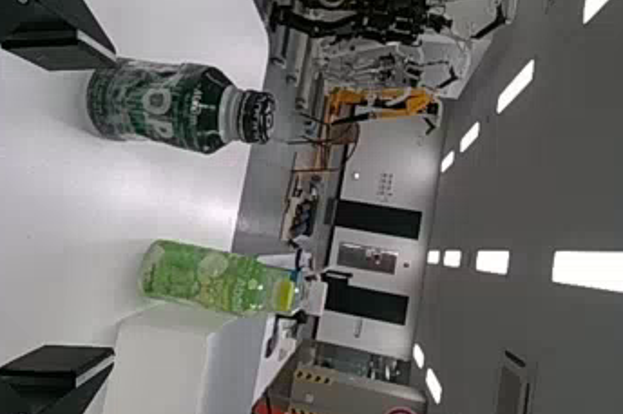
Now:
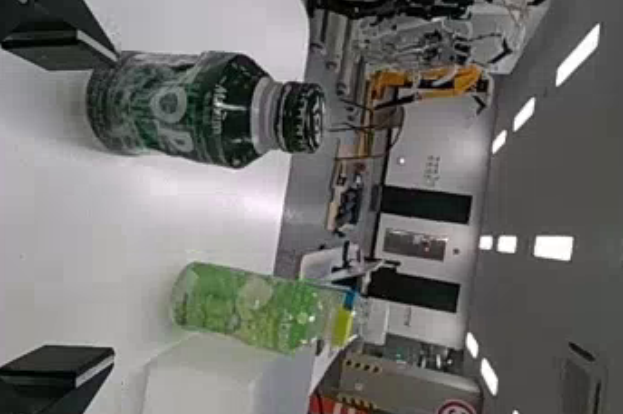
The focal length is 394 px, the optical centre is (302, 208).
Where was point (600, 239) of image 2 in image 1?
[532, 254]
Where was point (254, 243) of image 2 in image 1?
[214, 233]
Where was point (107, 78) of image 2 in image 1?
[106, 78]
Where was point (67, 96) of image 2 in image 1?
[71, 90]
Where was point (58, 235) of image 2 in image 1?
[58, 200]
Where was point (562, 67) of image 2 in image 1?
[502, 96]
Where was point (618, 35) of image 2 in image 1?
[554, 70]
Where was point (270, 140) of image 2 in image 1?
[233, 132]
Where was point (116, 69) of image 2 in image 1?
[114, 71]
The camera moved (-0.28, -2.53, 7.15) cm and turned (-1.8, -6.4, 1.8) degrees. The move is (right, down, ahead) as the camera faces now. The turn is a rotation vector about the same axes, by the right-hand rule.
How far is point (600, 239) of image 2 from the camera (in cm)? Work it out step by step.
Same point in image 1: (532, 254)
Lens distortion: small
Without the rotation = (532, 254) rotated by (1.8, 6.4, -1.8) degrees = (596, 236)
Disparity in x = 596 - 600 = -4 px, too small to triangulate
Depth by eye ~ 374.5 cm
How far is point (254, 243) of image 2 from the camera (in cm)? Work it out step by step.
Same point in image 1: (214, 233)
Lens distortion: small
Without the rotation = (214, 233) rotated by (1.8, 6.4, -1.8) degrees = (260, 222)
Disparity in y = 222 - 243 = -21 px
Pixels from centre = 222 - 208 = 14 px
Depth = (focal length * move down - pixels from centre * move ahead) / disparity = (394 * (-2.53) - 14 * 7.15) / (-21) = (-996.82 - 100.1) / (-21) = -1096.92 / (-21) = 52.2 cm
